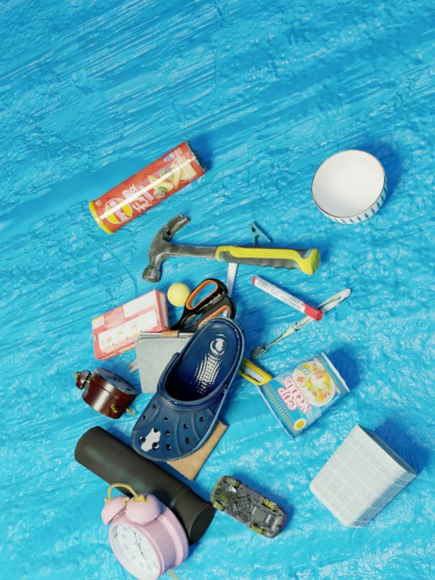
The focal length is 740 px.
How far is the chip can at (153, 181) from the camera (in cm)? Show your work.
Opposite edges: (95, 221), (197, 155)
True span across the line of sight ≈ 21.9 cm
Span in pixels = √((197 - 95)² + (221 - 155)²) = 121 px
Depth = focal length × true span / span in pixels = 740 × 21.9 / 121 = 133.9 cm
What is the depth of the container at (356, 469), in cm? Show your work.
Opposite edges: (328, 509), (390, 447)
True span across the line of sight ≈ 11.9 cm
Span in pixels = √((390 - 328)² + (509 - 447)²) = 88 px
Depth = focal length × true span / span in pixels = 740 × 11.9 / 88 = 100.1 cm
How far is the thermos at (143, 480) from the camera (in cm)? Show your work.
Opposite edges: (82, 435), (207, 528)
True span across the line of sight ≈ 24.3 cm
Span in pixels = √((207 - 82)² + (528 - 435)²) = 156 px
Depth = focal length × true span / span in pixels = 740 × 24.3 / 156 = 115.3 cm
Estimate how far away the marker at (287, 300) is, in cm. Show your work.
Opposite edges: (252, 278), (322, 317)
True span across the line of sight ≈ 12.7 cm
Span in pixels = √((322 - 252)² + (317 - 278)²) = 80 px
Depth = focal length × true span / span in pixels = 740 × 12.7 / 80 = 117.5 cm
